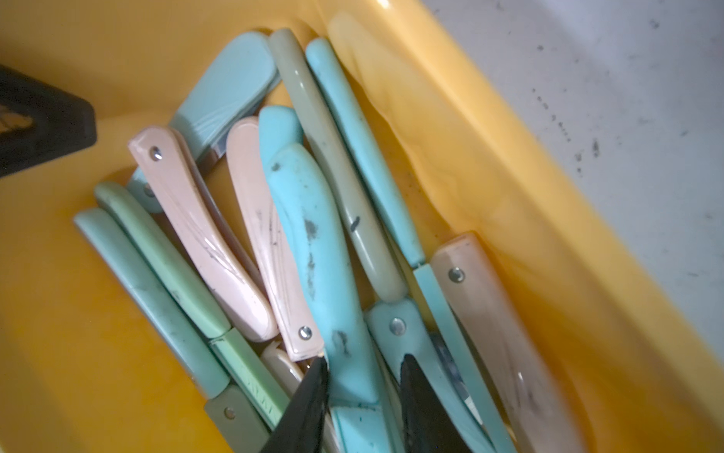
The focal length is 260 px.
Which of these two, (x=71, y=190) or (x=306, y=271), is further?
(x=71, y=190)

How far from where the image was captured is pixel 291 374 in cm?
11.6

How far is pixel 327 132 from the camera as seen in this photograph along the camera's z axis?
9.0cm

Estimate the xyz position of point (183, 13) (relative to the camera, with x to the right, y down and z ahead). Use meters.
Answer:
(-0.064, -0.071, 0.092)

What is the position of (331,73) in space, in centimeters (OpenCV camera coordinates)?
(-1.1, -5.0, 9.0)

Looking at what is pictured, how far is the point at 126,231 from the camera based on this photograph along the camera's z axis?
11.3 cm

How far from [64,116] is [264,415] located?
0.128m

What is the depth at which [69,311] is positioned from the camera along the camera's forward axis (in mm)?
105

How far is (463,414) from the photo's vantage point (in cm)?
10.2

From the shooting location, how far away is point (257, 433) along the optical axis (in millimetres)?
116

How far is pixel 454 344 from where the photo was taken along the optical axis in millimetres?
94

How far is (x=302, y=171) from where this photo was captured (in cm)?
8.5

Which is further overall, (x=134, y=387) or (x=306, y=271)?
(x=134, y=387)

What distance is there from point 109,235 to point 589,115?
0.194m

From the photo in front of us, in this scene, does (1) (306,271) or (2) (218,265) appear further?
(2) (218,265)

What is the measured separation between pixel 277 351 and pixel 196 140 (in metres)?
0.094

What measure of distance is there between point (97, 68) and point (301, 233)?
0.297 feet
